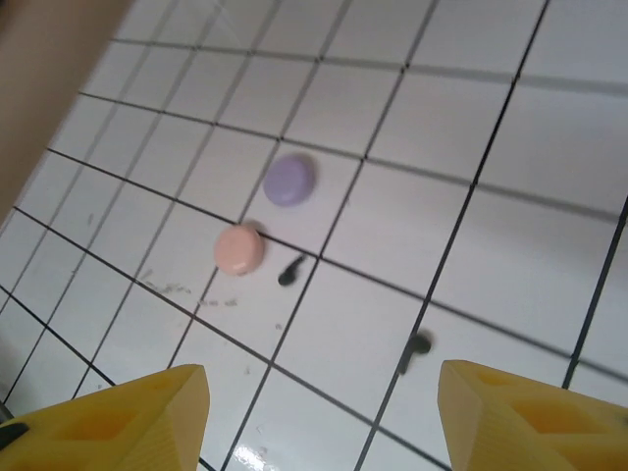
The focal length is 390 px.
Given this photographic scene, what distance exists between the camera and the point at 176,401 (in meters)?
0.075

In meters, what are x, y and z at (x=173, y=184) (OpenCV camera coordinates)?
(-0.164, -0.064, 0.451)

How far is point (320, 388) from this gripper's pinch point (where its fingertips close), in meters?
0.231

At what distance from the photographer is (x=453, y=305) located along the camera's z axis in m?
0.287

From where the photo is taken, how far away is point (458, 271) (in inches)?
11.54

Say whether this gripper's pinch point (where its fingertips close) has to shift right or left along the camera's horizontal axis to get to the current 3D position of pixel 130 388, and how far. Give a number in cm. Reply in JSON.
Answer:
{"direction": "left", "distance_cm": 3.8}

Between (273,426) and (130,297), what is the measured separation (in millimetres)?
218

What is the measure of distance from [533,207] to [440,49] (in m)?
0.178

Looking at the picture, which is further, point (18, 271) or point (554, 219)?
point (18, 271)

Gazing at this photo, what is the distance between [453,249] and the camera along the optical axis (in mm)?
300

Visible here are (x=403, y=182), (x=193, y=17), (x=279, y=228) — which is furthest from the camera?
(x=193, y=17)

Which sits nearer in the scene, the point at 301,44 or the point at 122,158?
the point at 301,44

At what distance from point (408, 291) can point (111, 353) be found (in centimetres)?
31.8

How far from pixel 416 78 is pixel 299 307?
23.7 centimetres

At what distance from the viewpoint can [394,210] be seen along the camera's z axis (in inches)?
12.98

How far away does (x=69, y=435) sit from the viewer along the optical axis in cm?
6.6

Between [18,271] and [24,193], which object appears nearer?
[18,271]

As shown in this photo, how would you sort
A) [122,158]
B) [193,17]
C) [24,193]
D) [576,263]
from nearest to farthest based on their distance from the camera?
[576,263] → [122,158] → [193,17] → [24,193]

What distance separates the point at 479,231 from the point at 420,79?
6.23 inches

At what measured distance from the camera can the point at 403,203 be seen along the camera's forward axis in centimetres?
32.8

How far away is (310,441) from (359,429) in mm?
41

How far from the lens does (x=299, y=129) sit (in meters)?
0.400

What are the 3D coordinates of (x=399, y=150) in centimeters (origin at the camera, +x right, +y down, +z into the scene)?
(7.7, -7.9, 34.5)

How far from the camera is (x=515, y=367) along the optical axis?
0.850ft

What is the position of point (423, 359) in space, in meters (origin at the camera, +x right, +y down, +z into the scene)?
(0.081, 0.088, 0.284)

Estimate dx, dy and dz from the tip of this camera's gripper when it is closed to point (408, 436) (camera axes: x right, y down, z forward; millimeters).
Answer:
(65, 104, 179)

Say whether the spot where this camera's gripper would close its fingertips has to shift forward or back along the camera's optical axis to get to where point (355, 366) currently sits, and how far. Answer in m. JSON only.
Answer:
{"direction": "forward", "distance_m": 0.209}
